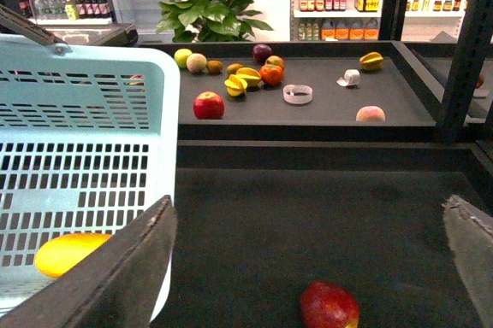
In the end effector's own frame, reaching the red fruit takes a move of 3 in right, 15 in down and 8 in forward.
